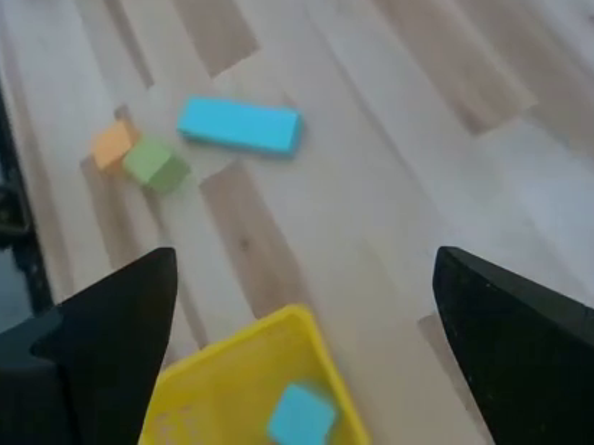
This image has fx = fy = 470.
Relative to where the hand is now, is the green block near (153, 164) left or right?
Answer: Left.
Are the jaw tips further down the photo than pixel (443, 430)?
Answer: No.
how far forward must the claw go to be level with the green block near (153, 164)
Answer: 0.219 m.
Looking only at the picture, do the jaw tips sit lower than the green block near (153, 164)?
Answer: Yes.
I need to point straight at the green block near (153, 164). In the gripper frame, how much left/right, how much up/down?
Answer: Left 0.089 m and down 0.044 m.
